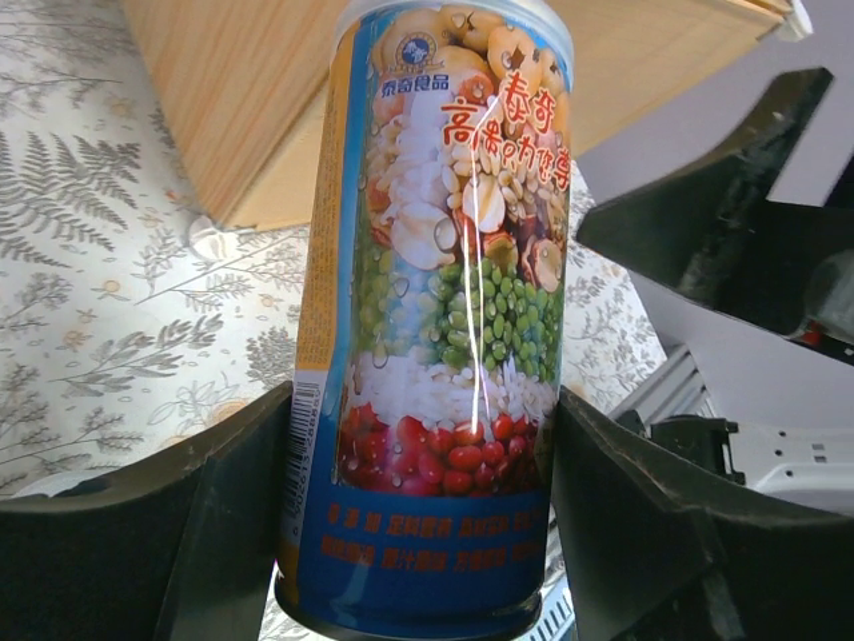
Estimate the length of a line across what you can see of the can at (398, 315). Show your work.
True span ≈ 6.0 cm
Edge pixels: (301, 308), (561, 329)
Apparent span = √((561 − 301)² + (329 − 308)²) = 261 px
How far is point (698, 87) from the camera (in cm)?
67.4
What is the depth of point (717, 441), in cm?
47.4
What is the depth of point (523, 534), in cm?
10.6
